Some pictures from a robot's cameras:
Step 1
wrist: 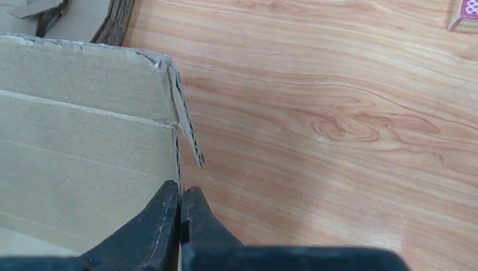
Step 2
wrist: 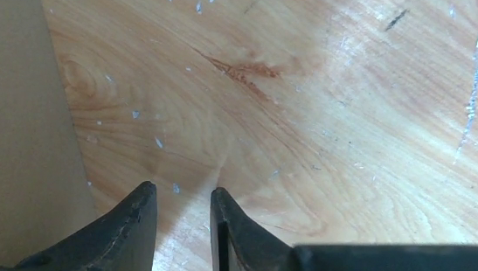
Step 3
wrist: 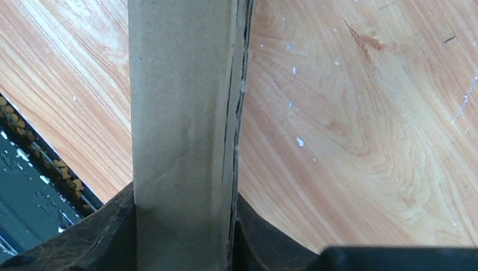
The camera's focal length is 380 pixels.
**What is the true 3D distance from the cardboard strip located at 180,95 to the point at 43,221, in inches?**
8.6

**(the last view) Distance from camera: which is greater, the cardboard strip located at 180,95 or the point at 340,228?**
point at 340,228

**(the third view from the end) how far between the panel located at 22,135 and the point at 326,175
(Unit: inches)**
7.9

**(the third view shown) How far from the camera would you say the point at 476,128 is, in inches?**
9.8

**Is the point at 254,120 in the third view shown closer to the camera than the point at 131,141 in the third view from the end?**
No

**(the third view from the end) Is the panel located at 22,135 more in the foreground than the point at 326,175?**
Yes

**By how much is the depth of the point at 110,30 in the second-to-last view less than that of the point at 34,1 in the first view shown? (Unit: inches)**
7.3

